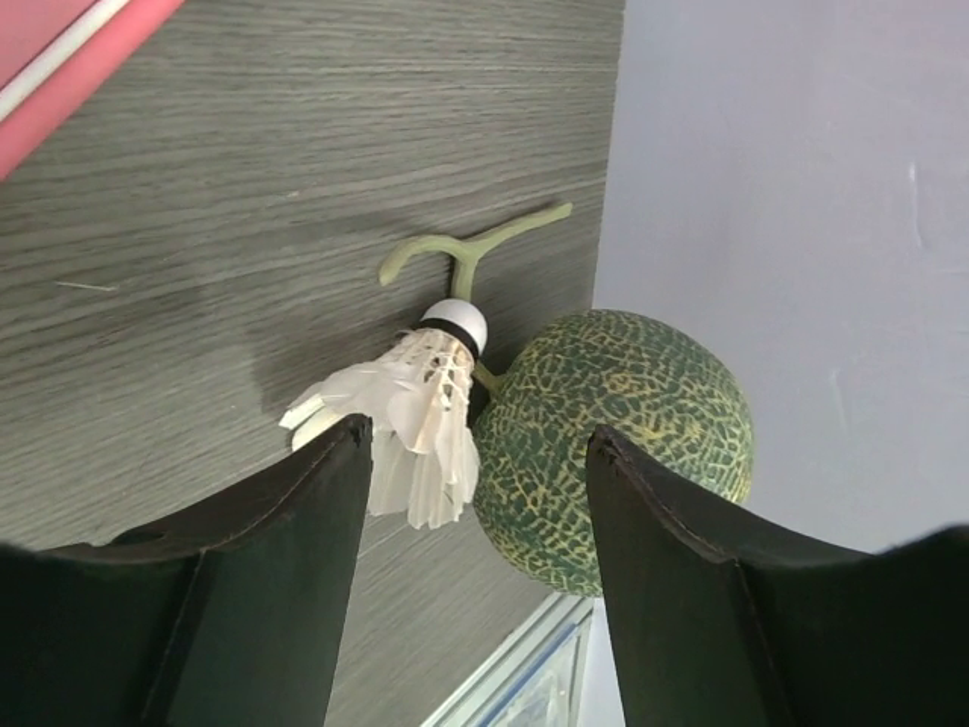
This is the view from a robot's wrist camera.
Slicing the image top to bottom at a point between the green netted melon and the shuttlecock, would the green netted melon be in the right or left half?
right
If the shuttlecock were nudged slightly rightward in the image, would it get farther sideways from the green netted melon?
no
